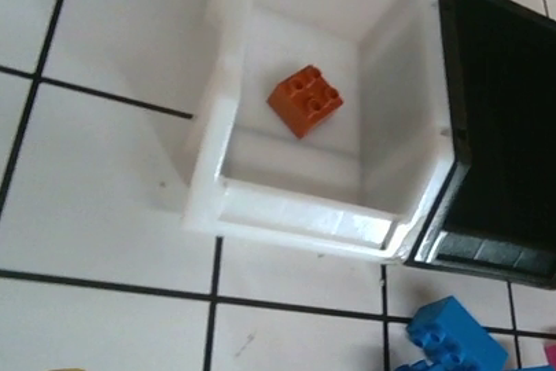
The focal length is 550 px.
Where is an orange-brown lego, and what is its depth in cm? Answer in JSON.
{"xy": [304, 99], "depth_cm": 31.8}
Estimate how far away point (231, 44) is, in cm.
23.8
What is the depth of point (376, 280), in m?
0.321
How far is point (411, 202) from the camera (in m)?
0.284
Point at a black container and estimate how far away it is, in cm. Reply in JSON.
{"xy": [523, 205], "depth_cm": 38.1}
